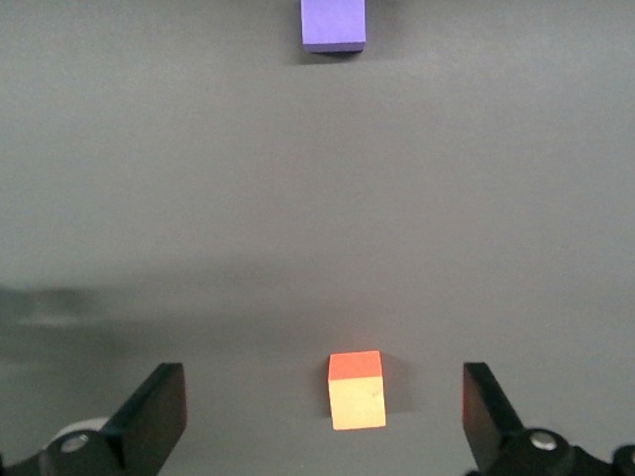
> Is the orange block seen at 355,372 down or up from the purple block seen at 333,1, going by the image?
down
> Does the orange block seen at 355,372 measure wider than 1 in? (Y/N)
Y
